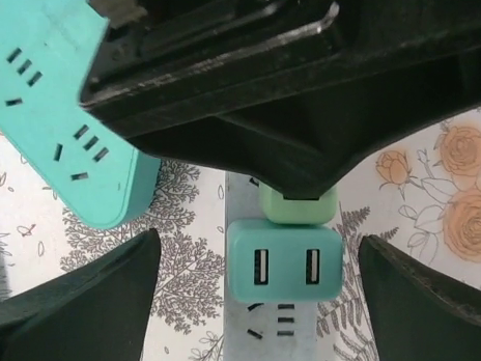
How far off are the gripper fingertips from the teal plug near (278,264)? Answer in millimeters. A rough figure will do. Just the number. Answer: 12
